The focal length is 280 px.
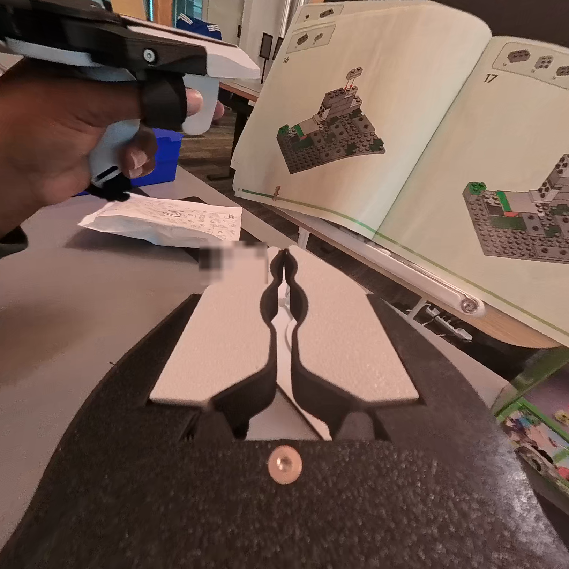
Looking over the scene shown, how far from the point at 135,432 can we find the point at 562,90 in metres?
0.307

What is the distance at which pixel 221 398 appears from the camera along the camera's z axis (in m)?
0.066

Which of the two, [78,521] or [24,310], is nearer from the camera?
[78,521]

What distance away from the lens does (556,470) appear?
301mm

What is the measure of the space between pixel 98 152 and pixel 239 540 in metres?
0.231

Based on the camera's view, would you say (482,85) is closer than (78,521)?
No

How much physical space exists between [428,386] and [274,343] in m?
0.040

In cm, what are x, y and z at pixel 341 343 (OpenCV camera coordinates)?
(1.6, 1.6, 7.9)

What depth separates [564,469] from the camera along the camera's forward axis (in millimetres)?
296

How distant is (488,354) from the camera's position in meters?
1.398

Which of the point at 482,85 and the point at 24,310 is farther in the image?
the point at 24,310

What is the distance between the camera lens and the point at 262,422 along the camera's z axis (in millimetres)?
282

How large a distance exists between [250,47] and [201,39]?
5444 mm

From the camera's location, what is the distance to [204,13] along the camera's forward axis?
432.7 centimetres

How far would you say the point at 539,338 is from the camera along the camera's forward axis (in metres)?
0.212

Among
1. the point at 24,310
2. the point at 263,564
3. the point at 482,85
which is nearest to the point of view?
the point at 263,564

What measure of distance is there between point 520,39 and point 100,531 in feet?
1.076

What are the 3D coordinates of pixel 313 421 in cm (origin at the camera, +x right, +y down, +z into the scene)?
(2.9, 13.7, 29.2)

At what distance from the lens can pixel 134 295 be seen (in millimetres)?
358

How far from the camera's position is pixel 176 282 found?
393 mm

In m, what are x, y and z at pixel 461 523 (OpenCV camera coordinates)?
(0.027, 0.036, 0.045)

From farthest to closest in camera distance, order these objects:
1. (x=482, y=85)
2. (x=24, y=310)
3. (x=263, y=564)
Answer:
(x=24, y=310) → (x=482, y=85) → (x=263, y=564)

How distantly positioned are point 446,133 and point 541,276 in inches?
5.08
